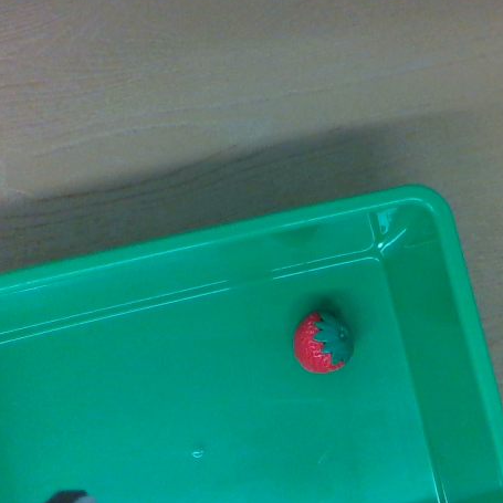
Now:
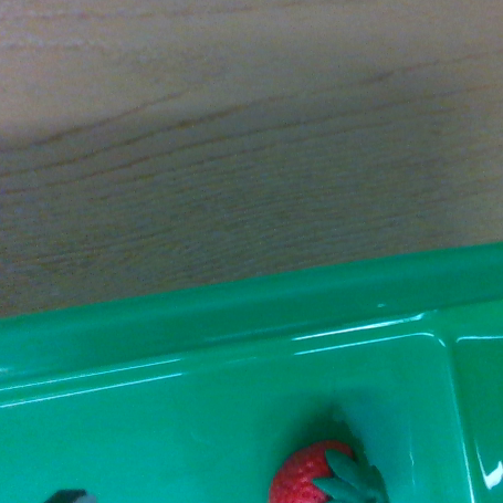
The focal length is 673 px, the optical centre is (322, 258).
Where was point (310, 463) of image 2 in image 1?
[311, 316]
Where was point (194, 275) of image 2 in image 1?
hidden
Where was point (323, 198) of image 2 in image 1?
[313, 192]
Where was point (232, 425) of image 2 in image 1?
[273, 309]
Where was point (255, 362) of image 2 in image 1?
[283, 277]
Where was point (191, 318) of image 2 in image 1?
[254, 225]
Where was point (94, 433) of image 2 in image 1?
[205, 316]
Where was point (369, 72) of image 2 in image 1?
[332, 126]
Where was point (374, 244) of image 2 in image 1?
hidden
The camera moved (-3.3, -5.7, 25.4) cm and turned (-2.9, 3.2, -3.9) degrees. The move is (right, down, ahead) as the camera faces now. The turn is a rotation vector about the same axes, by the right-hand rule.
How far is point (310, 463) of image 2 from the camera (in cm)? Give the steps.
Match in image 1: (311, 316)
Lens distortion: small
Without the rotation = (311, 316) rotated by (2.9, -3.2, 3.9) degrees = (271, 280)
Parallax in y = 280 - 463 = -183 px
Pixels from centre = 280 - 258 = 22 px
Depth = (focal length * move down - pixels from centre * move ahead) / parallax = (673 * (-5.7) - 22 * 25.4) / (-183) = (-3836.1 - 558.8) / (-183) = -4394.9 / (-183) = 24.0 cm
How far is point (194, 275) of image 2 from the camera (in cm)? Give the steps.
Match in image 1: hidden, so can't triangulate
Depth by eye ~ 27.2 cm
